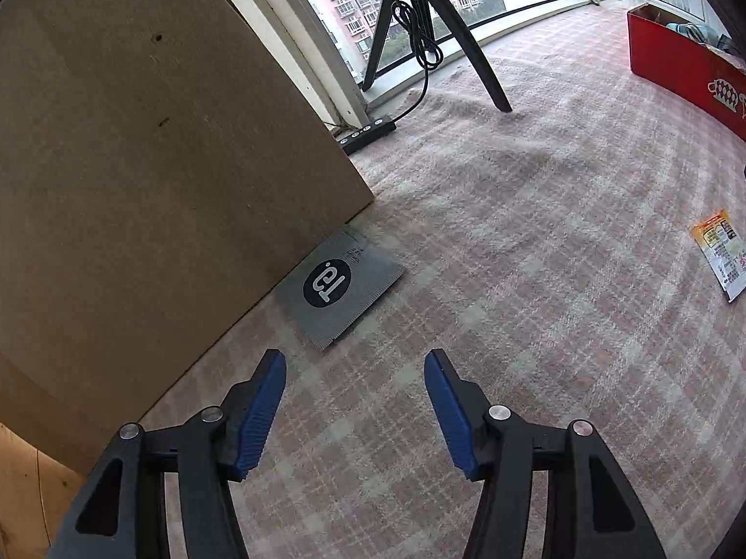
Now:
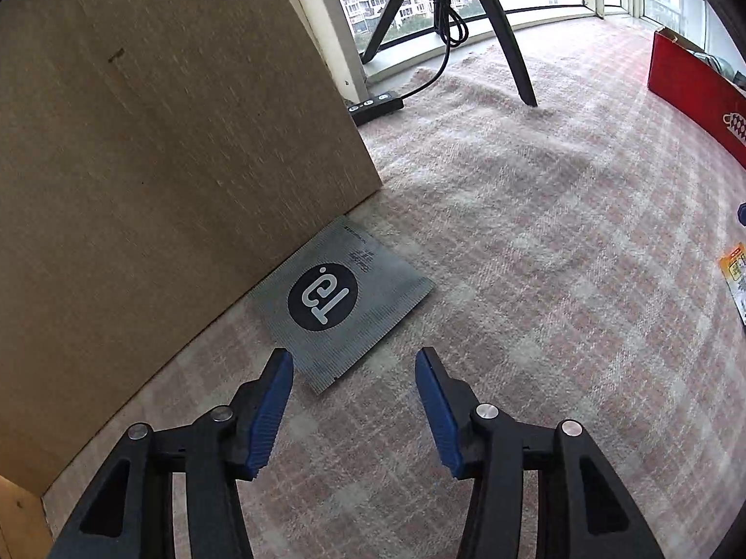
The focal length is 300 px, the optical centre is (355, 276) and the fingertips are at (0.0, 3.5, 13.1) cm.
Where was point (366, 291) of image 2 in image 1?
[356, 277]
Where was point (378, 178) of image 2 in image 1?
[370, 192]
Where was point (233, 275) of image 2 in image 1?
[263, 274]
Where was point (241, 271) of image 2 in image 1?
[269, 271]
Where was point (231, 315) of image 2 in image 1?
[263, 303]
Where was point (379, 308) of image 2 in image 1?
[364, 288]
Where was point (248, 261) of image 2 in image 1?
[273, 263]
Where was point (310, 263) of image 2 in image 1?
[318, 260]
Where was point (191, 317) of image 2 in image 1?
[233, 306]
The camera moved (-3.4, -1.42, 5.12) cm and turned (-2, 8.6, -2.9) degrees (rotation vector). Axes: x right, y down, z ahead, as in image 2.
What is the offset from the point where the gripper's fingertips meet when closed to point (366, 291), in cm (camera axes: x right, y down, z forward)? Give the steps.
In image 1: (356, 277)
Lens distortion: small
With the camera's turn undone = (356, 277) rotated by (2, -8.6, 2.9) degrees = (311, 265)
Disparity in x = 311 − 366 = -55 px
Pixels from centre = 311 − 355 = -44 px
Depth = (focal length × move right − pixels from centre × move ahead) / disparity = (300 × (-3.4) − (-44) × 5.12) / (-55) = (-1020 − (-225.28)) / (-55) = -794.72 / (-55) = 14.4 cm
Right of the camera = (x − centre x) × depth / focal length = (366 − 355) × 14.4 / 300 = 0.5 cm
Down from the camera = (y − centre y) × depth / focal length = (291 − 276) × 14.4 / 300 = 0.7 cm
Offset = (right, down, depth) − fingertips = (0.5, 0.7, 14.4) − (0.0, 3.5, 13.1) = (0.5, -2.8, 1.3) cm
Between the fingers? no
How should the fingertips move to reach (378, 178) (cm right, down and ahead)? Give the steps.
In image 1: (370, 192)
Lens distortion: small
With the camera's turn undone = (370, 192) rotated by (2, -8.6, 2.9) degrees = (329, 180)
Disparity in x = 329 − 378 = -49 px
Pixels from centre = 329 − 355 = -26 px
Depth = (focal length × move right − pixels from centre × move ahead) / disparity = (300 × (-3.4) − (-26) × 5.12) / (-49) = (-1020 − (-133.12)) / (-49) = -886.88 / (-49) = 18.1 cm
Right of the camera ≈ 1.5 cm
Down from the camera ≈ -6.2 cm
Offset = (right, down, depth) − fingertips = (1.5, -6.2, 18.1) − (0.0, 3.5, 13.1) = (1.5, -9.7, 5.0) cm
Between the fingers? no
